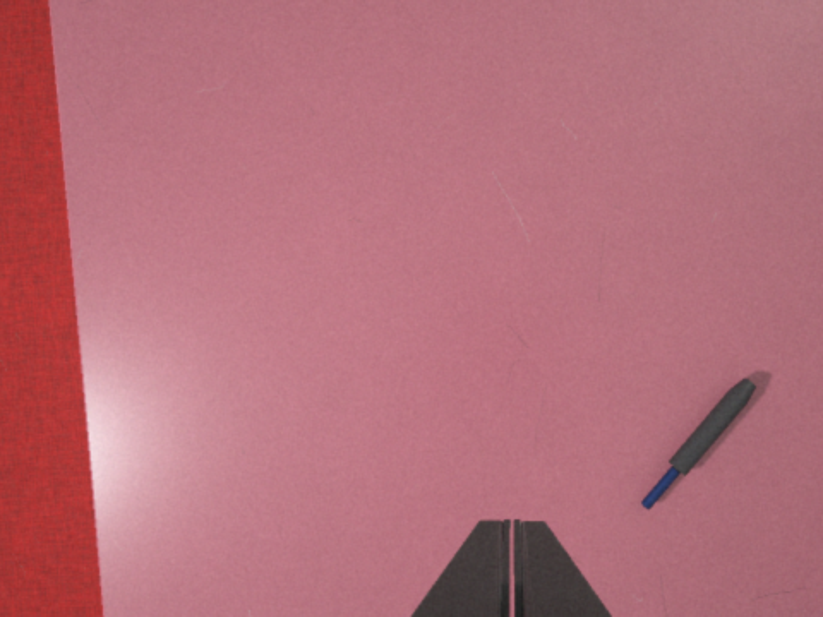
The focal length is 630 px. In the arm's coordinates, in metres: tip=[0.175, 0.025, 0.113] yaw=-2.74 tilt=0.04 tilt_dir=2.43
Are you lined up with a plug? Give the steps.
Plug: pixel (703, 437)
Spot straight below the gripper: (507, 431)
Error right in the picture ≈ 0.069 m
Error up in the picture ≈ 0.000 m
Picture right, in the arm's axes = (cos(yaw), sin(yaw)) = (cos(-2.74), sin(-2.74)) = (-0.920, -0.391)
Picture up, in the arm's axes = (-sin(yaw), cos(yaw)) = (0.391, -0.920)
Move = error right * picture right + error up * picture up = 0.069 * (-0.920, -0.391) + 0.000 * (0.391, -0.920) = (-0.063, -0.027) m
Target = tip + move = (0.175, 0.025) + (-0.063, -0.027) = (0.112, -0.002) m
Distance to move = sqrt((-0.063)^2 + (-0.027)^2) = 0.069 m
Lined up (within 0.02 m)? 0.069 >= 0.02, so no
